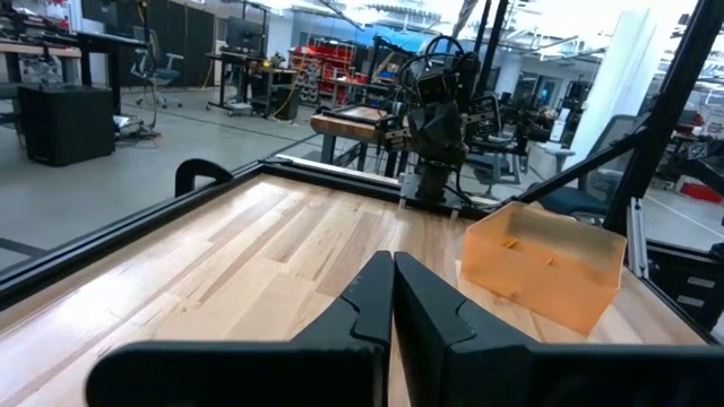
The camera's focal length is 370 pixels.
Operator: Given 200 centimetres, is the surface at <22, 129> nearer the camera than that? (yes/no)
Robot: no
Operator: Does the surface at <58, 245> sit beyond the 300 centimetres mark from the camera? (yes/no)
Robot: no
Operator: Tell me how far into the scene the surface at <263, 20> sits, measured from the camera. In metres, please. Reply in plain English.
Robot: The z-distance from the camera to the surface at <263, 20> is 4.731 metres.
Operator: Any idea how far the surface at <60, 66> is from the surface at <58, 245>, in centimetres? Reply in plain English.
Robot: The straight-line distance between the surface at <60, 66> and the surface at <58, 245> is 250.3 centimetres.
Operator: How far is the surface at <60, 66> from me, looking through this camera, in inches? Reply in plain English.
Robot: The estimated depth of the surface at <60, 66> from the camera is 130.8 inches.
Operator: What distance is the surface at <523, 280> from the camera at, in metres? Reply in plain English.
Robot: From the lens, the surface at <523, 280> is about 0.473 metres away.
